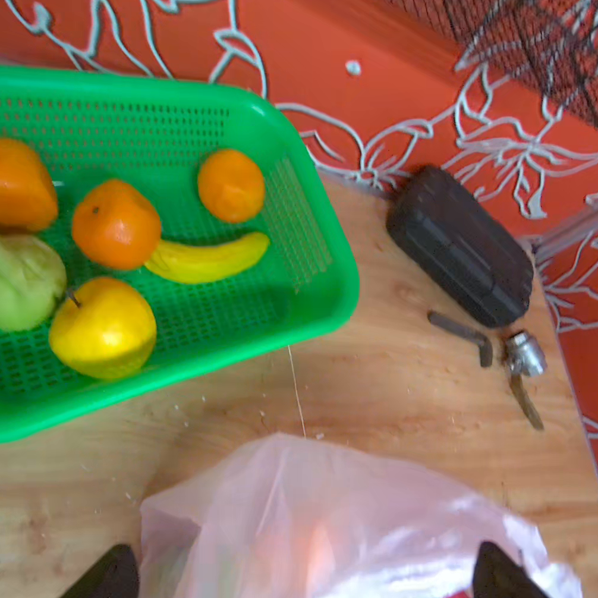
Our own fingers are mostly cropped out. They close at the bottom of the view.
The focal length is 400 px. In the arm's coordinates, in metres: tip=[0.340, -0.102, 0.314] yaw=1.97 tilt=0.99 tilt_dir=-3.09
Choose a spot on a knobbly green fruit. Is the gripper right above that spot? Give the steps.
Knobbly green fruit: at (9, 280)
Where the gripper would land: (134, 549)
Offset right in the picture ≈ -0.123 m
Offset up in the picture ≈ 0.169 m
Picture right, in the arm's axes = (cos(yaw), sin(yaw)) = (cos(1.97), sin(1.97)) = (-0.389, 0.921)
Picture up, in the arm's axes = (-sin(yaw), cos(yaw)) = (-0.921, -0.389)
Move = offset right × picture right + offset up × picture up = -0.123 × (-0.389, 0.921) + 0.169 × (-0.921, -0.389) = (-0.108, -0.179) m
Goal = tip + move = (0.340, -0.102) + (-0.108, -0.179) = (0.232, -0.281) m
Length of the move = √((-0.108)² + (-0.179)²) = 0.209 m
Lined up (within 0.02 m)? 0.209 ≥ 0.02, so no
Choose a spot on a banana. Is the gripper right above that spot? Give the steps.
Banana: at (209, 259)
Where the gripper would land: (134, 549)
Offset right in the picture ≈ 0.028 m
Offset up in the picture ≈ 0.251 m
Picture right, in the arm's axes = (cos(yaw), sin(yaw)) = (cos(1.97), sin(1.97)) = (-0.389, 0.921)
Picture up, in the arm's axes = (-sin(yaw), cos(yaw)) = (-0.921, -0.389)
Move = offset right × picture right + offset up × picture up = 0.028 × (-0.389, 0.921) + 0.251 × (-0.921, -0.389) = (-0.242, -0.072) m
Goal = tip + move = (0.340, -0.102) + (-0.242, -0.072) = (0.098, -0.174) m
Length of the move = √((-0.242)² + (-0.072)²) = 0.252 m
Lined up (within 0.02 m)? 0.252 ≥ 0.02, so no
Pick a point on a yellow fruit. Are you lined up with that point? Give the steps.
Yellow fruit: at (103, 329)
Where the gripper would land: (134, 549)
Offset right in the picture ≈ -0.055 m
Offset up in the picture ≈ 0.142 m
Picture right, in the arm's axes = (cos(yaw), sin(yaw)) = (cos(1.97), sin(1.97)) = (-0.389, 0.921)
Picture up, in the arm's axes = (-sin(yaw), cos(yaw)) = (-0.921, -0.389)
Move = offset right × picture right + offset up × picture up = -0.055 × (-0.389, 0.921) + 0.142 × (-0.921, -0.389) = (-0.109, -0.106) m
Goal = tip + move = (0.340, -0.102) + (-0.109, -0.106) = (0.231, -0.208) m
Length of the move = √((-0.109)² + (-0.106)²) = 0.152 m
Lined up (within 0.02 m)? 0.152 ≥ 0.02, so no
